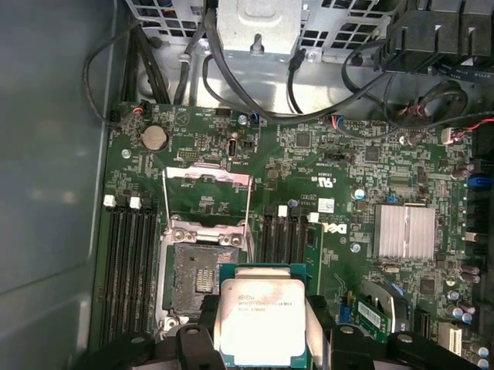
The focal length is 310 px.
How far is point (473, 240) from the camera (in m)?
0.244
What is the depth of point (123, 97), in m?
0.269
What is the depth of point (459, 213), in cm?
25.2
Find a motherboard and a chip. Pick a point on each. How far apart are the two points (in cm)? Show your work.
Motherboard: pixel (369, 212), depth ~ 25.2 cm
Chip: pixel (302, 142), depth ~ 25.6 cm
Difference across the image ~ 8.0 cm
Depth difference = 25.6 - 25.2 = 0.4 cm
Straight-line distance = sqrt(difference across the image**2 + depth difference**2) = sqrt(8.0**2 + 0.4**2) = 8.0 cm
